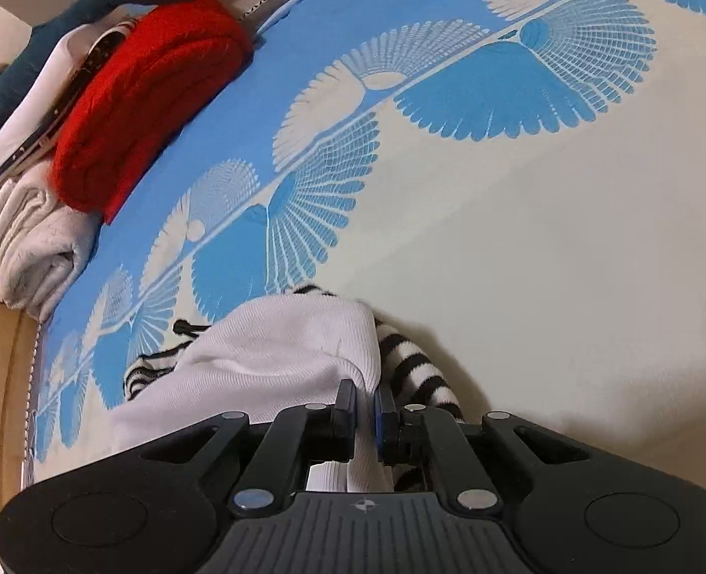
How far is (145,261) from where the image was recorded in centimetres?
55.6

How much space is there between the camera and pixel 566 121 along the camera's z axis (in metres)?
0.22

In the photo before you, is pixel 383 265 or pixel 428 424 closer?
pixel 428 424

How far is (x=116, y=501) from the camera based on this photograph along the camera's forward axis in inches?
1.89

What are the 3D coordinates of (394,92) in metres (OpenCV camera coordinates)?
(0.040, -0.197, 0.347)

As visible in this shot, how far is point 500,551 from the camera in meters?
0.04

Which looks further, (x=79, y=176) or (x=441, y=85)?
(x=79, y=176)

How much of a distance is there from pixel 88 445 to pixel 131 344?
0.710 ft

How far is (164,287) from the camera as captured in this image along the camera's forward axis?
47.2cm

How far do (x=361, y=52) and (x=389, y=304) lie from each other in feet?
1.17

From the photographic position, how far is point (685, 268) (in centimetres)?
14.8

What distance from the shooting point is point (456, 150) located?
0.27 meters

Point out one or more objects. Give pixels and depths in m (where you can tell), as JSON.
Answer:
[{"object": "beige towel", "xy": [25, 248]}, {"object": "red knit", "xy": [142, 96], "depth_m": 0.620}, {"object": "striped sleeve", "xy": [420, 370], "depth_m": 0.157}, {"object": "bed cover", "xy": [572, 263], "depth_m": 0.191}, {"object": "white fabric", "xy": [279, 355]}]

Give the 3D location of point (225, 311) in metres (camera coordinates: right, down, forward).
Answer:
(-0.126, 0.024, 0.362)

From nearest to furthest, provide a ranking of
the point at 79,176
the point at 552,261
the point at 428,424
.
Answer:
the point at 428,424, the point at 552,261, the point at 79,176

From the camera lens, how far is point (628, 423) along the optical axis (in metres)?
0.14

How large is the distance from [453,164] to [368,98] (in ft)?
0.52

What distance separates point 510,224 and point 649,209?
9.2cm
